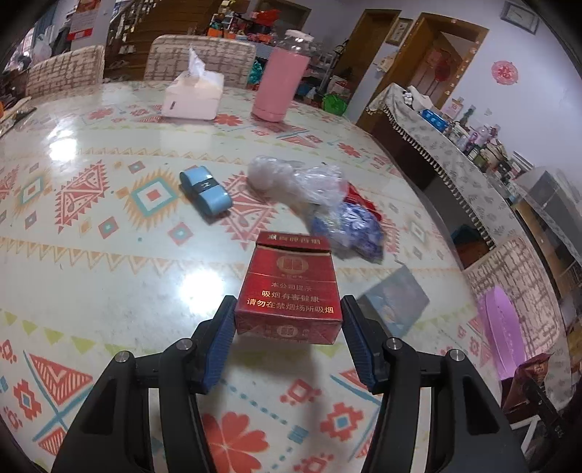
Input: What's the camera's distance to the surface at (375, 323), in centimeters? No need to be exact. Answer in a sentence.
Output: The surface at (375, 323) has a depth from the camera of 9 centimeters.
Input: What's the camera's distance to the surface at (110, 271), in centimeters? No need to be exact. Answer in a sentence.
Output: The surface at (110, 271) has a depth from the camera of 13 centimeters.
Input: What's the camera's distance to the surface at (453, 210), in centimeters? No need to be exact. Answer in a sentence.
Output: The surface at (453, 210) has a depth from the camera of 138 centimeters.
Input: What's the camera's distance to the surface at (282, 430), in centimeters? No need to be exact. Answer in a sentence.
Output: The surface at (282, 430) has a depth from the camera of 11 centimeters.
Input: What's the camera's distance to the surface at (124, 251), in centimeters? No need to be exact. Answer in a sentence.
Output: The surface at (124, 251) has a depth from the camera of 14 centimeters.
